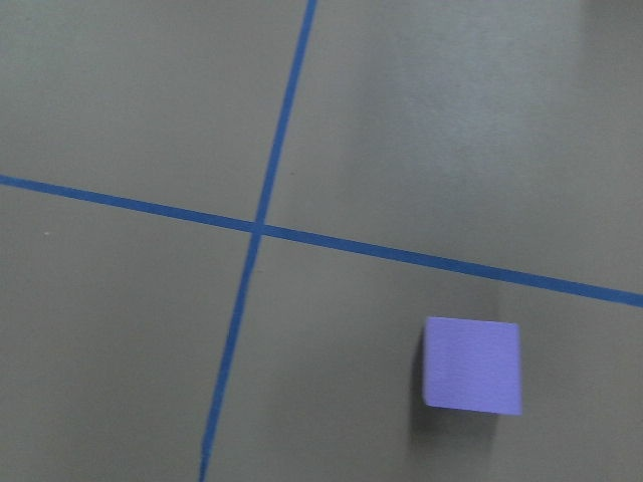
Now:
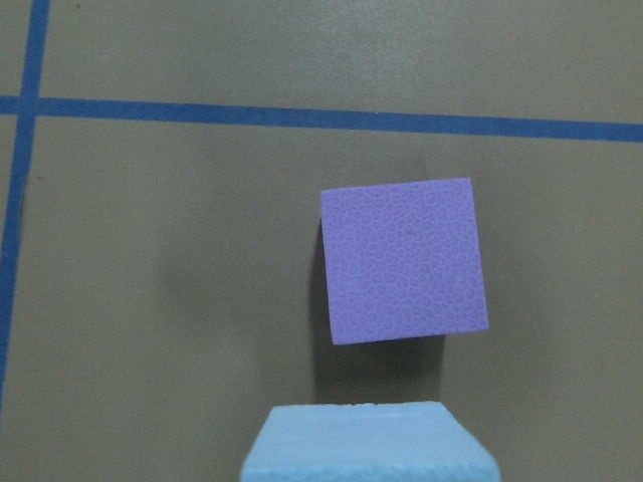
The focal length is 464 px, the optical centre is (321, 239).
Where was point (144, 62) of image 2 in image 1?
[326, 211]
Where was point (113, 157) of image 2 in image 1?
[300, 264]
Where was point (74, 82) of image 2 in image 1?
[285, 218]
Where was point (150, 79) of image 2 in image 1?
[328, 221]
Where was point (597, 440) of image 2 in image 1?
out of view
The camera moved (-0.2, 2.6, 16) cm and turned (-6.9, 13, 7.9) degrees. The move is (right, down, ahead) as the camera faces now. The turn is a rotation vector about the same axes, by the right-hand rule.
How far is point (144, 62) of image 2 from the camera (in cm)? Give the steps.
Same point in image 1: (326, 211)
Lens distortion: small
Without the rotation = (326, 211) rotated by (6.9, -13, -7.9) degrees = (211, 160)
Parallax in y = 160 - 62 = 98 px
Pixels from centre = 160 - 239 = -79 px
Depth = (focal length * move down - pixels from centre * move ahead) / parallax = (464 * 2.6 - (-79) * 16) / 98 = (1206.4 - (-1264)) / 98 = 2470.4 / 98 = 25.2 cm
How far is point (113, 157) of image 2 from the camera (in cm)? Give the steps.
Same point in image 1: (300, 264)
Lens distortion: small
Without the rotation = (300, 264) rotated by (6.9, -13, -7.9) degrees = (192, 218)
Parallax in x = 192 - 113 = 79 px
Pixels from centre = 192 - 321 = -129 px
Depth = (focal length * move right - pixels from centre * move ahead) / parallax = (464 * (-0.2) - (-129) * 16) / 79 = (-92.8 - (-2064)) / 79 = 1971.2 / 79 = 25.0 cm
